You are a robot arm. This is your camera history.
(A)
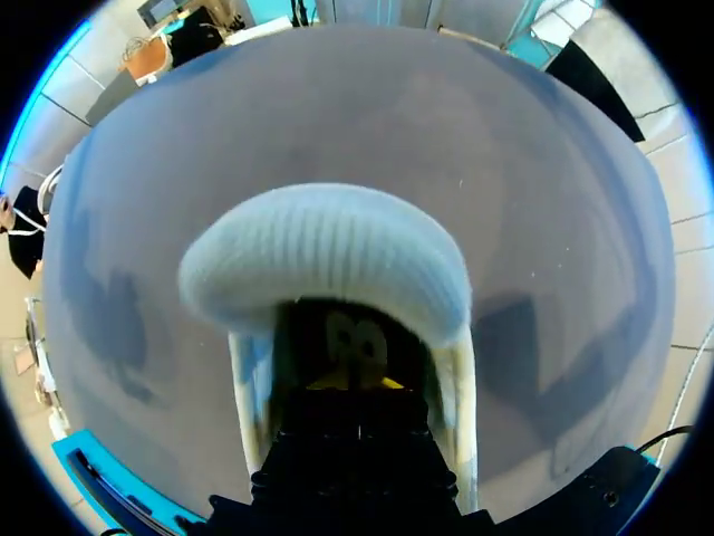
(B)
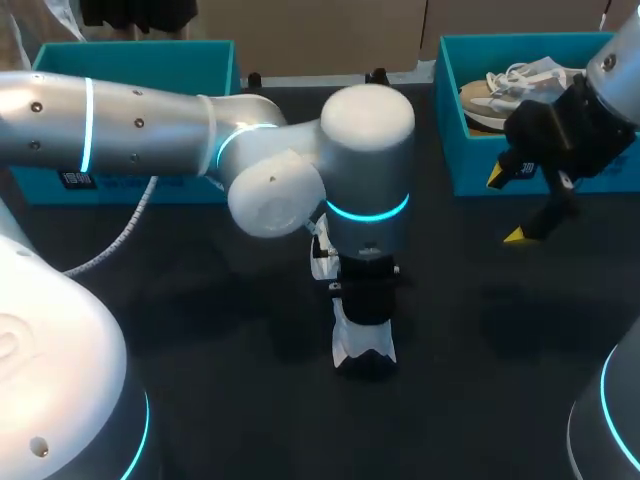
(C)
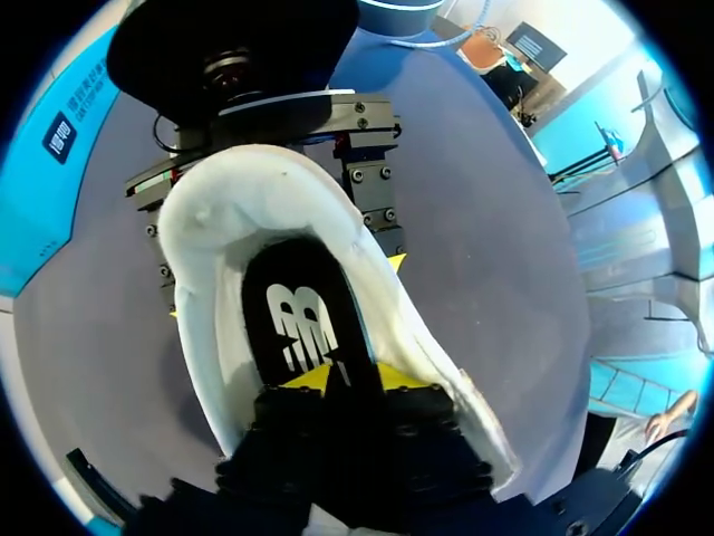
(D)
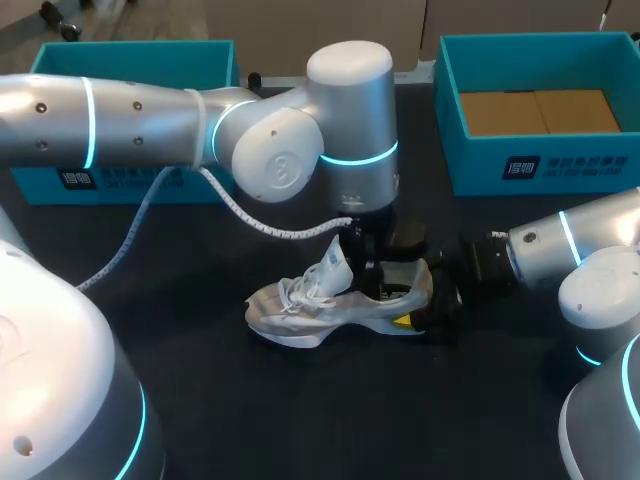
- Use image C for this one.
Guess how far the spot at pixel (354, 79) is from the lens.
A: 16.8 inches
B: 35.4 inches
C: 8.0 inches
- C
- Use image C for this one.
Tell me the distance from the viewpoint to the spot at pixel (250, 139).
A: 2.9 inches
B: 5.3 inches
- A
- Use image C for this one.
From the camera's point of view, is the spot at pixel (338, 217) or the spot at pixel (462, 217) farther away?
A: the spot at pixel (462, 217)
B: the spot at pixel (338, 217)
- A
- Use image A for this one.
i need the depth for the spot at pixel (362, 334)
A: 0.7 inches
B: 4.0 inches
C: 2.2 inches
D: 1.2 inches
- B
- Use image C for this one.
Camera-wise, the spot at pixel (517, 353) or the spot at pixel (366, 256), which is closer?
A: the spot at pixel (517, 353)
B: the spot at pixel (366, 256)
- B
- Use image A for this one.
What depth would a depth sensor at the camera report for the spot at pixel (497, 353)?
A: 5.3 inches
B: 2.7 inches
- A
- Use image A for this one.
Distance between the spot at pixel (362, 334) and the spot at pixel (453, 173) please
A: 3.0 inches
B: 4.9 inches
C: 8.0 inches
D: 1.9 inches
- B
